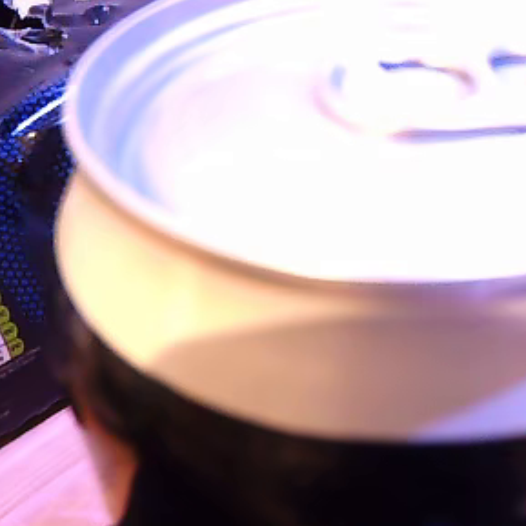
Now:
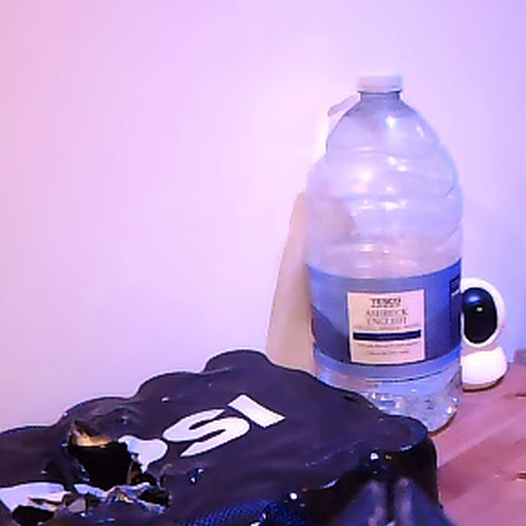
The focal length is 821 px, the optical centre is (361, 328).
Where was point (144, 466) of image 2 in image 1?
[24, 11]
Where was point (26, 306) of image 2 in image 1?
out of view
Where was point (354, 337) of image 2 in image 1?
out of view
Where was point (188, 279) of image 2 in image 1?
out of view
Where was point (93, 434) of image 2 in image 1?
out of view
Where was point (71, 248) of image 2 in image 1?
out of view
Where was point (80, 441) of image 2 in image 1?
out of view
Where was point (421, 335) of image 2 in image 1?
out of view
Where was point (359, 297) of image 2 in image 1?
out of view
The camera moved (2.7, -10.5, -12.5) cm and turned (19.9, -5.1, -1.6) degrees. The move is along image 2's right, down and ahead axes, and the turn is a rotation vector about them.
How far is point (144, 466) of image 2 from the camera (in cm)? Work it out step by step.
Same point in image 1: (24, 11)
Lens distortion: small
Corrected for the turn = (24, 11) rotated by (-19.9, 5.1, 1.6) degrees = (131, 308)
Shift in y = 308 - 466 = -158 px
Pixels from centre = 308 - 328 = -20 px
Depth = (focal length · move down - pixels from centre · move ahead) / shift = (821 · (-10.5) - (-20) · (-12.5)) / (-158) = (-8620.5 - 250) / (-158) = -8870.5 / (-158) = 56.1 cm
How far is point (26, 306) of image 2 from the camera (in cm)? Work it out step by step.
Same point in image 1: out of view, so can't triangulate
Depth by eye ≈ 64.4 cm
